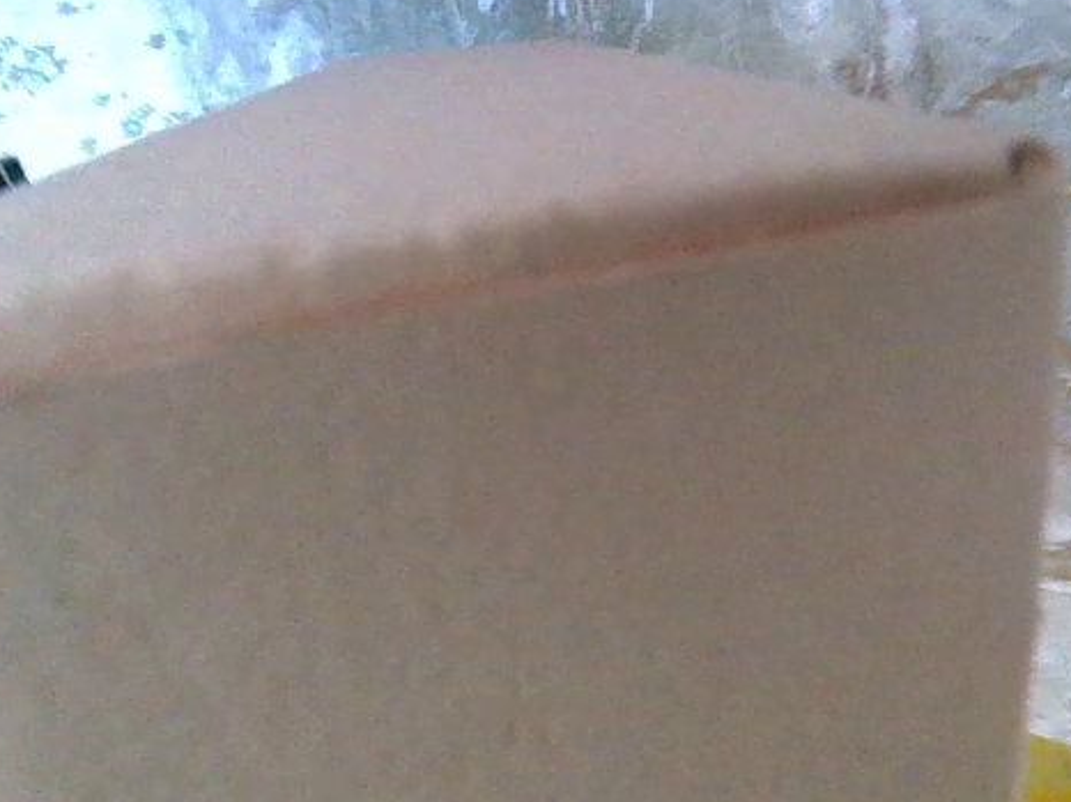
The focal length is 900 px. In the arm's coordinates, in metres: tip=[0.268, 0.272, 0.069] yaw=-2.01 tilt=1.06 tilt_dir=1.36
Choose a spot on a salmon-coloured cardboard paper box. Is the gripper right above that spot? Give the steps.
Salmon-coloured cardboard paper box: pixel (469, 483)
Spot straight below the gripper: (996, 551)
Offset right in the picture ≈ 0.011 m (measured in the arm's xy plane; from this camera angle, the point appears left of the landing spot)
Offset up in the picture ≈ 0.053 m
Picture right, in the arm's axes = (cos(yaw), sin(yaw)) = (cos(-2.01), sin(-2.01)) = (-0.425, -0.905)
Picture up, in the arm's axes = (-sin(yaw), cos(yaw)) = (0.905, -0.425)
Move = offset right × picture right + offset up × picture up = 0.011 × (-0.425, -0.905) + 0.053 × (0.905, -0.425) = (0.043, -0.032) m
Target = tip + move = (0.268, 0.272) + (0.043, -0.032) = (0.311, 0.240) m
Distance to move = √(0.043² + (-0.032)²) = 0.054 m
Lined up (within 0.02 m)? 0.054 ≥ 0.02, so no
